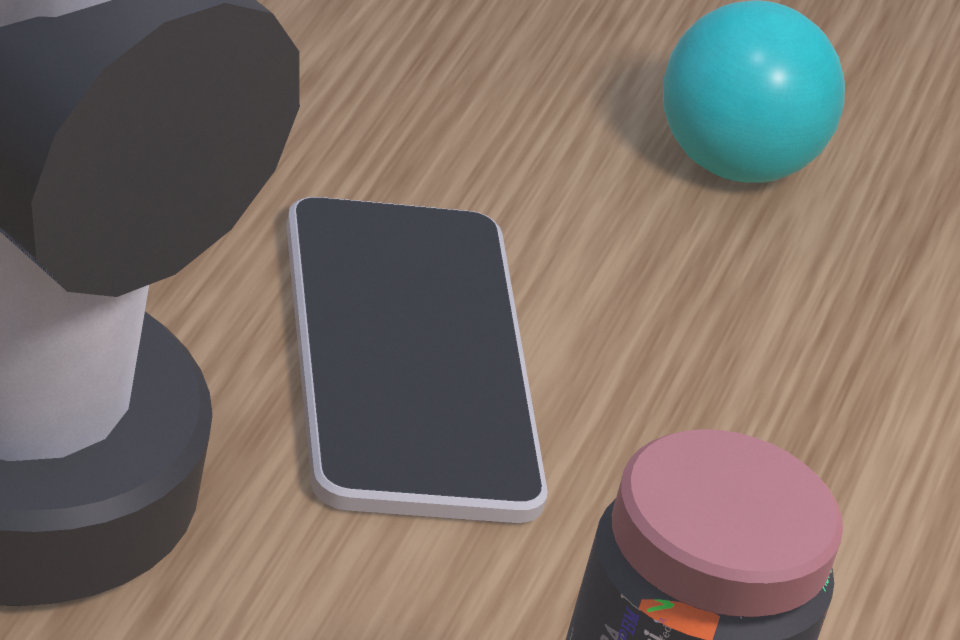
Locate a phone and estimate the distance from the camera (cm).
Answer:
[412,363], 103.7 cm

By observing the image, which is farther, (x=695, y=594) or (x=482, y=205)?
(x=482, y=205)

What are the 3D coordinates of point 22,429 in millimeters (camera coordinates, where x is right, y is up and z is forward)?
(-122, -29, 922)

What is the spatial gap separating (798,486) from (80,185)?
0.192 metres

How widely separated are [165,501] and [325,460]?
71 millimetres

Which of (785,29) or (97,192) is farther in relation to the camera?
(785,29)

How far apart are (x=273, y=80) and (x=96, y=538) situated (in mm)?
138

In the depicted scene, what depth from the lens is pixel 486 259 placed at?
42.71 inches

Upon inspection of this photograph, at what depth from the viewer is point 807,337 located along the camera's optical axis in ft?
3.606

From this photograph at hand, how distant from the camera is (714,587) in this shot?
82.7 centimetres

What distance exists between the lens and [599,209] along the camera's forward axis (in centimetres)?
113.2

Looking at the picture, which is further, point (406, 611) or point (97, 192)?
point (406, 611)

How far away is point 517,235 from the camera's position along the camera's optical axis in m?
1.112

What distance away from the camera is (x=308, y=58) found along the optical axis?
1169 millimetres

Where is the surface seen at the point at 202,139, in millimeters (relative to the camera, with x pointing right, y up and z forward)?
(-70, 45, 871)

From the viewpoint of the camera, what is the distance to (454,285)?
1071 mm

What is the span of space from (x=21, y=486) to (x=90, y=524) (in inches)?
0.83

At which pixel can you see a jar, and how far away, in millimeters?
(711, 545), 831 millimeters

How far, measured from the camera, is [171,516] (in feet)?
3.104
